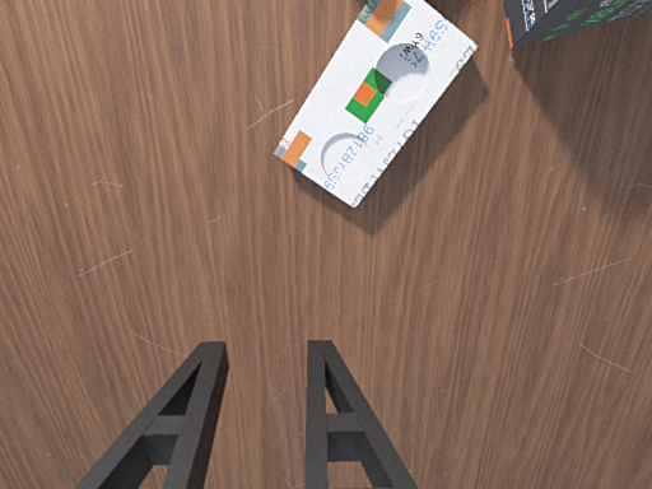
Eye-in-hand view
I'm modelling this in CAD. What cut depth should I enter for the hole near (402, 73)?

0.6 inches

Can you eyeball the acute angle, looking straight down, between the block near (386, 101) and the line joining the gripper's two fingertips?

56 deg

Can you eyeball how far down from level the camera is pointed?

65 deg

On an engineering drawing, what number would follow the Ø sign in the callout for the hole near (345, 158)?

1.2 inches

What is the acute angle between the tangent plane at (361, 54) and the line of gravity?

90 deg

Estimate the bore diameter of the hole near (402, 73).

1.2 inches

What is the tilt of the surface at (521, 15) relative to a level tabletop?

90 deg

